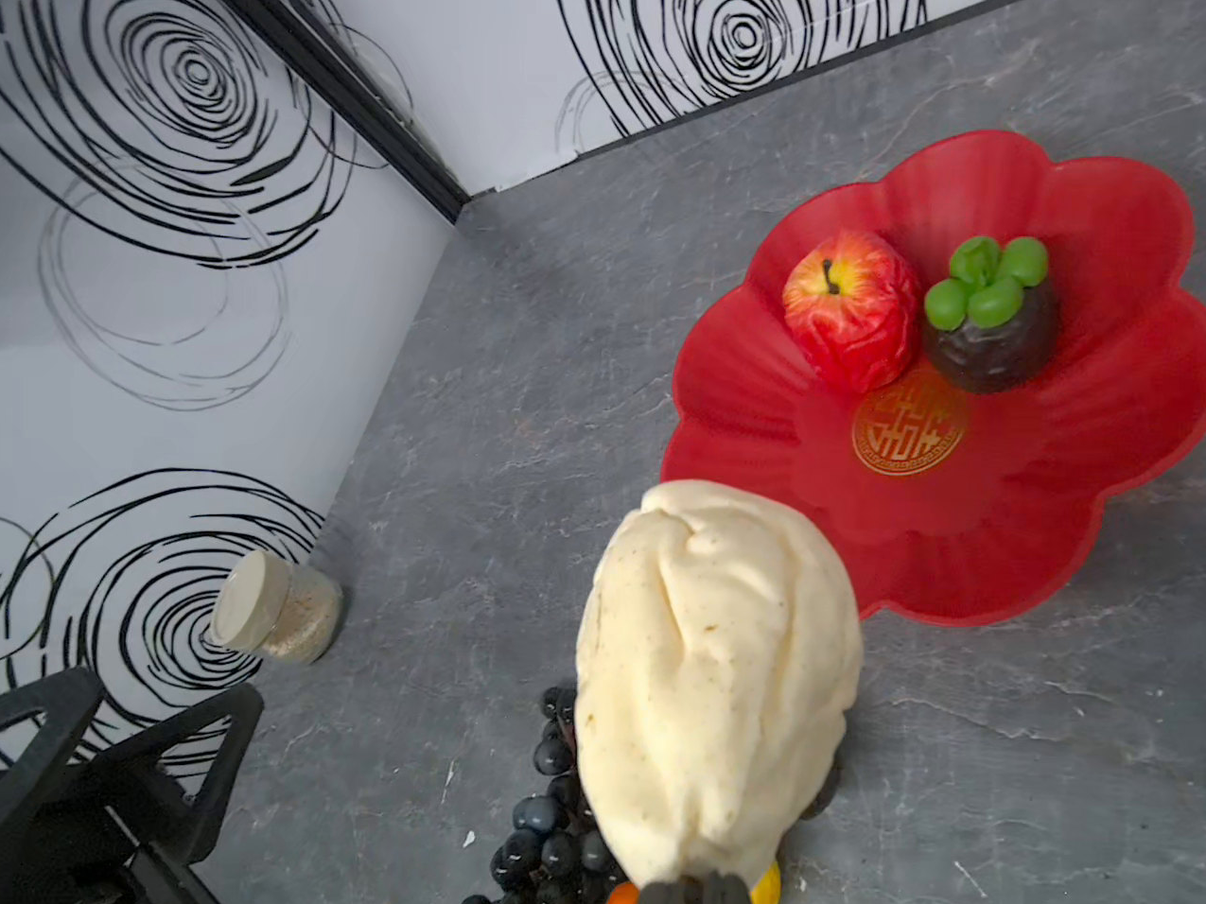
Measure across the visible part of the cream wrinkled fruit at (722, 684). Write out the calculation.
Real span ≈ 5.2 cm
Edges: (578, 680), (856, 689)
Span in the image = √((856 - 578)² + (689 - 680)²) = 278 px
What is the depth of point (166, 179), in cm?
59.5
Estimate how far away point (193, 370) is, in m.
0.623
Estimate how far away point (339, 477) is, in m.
0.735
